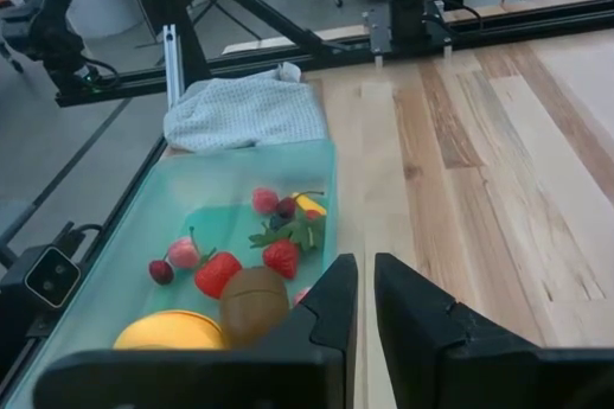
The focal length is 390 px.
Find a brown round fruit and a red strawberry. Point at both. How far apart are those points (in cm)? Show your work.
Brown round fruit: at (254, 306), depth ≈ 27.3 cm
Red strawberry: at (281, 253), depth ≈ 32.5 cm
Offset in the image plane ≈ 3.4 cm
Depth offset = 32.5 - 27.3 = 5.2 cm
Distance = √(offset in the image plane² + depth offset²) = √(3.4² + 5.2²) = 6.2 cm
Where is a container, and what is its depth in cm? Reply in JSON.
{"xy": [193, 193], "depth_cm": 41.8}
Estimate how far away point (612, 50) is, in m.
0.536
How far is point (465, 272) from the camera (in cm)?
31.5
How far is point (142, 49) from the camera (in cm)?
325.6
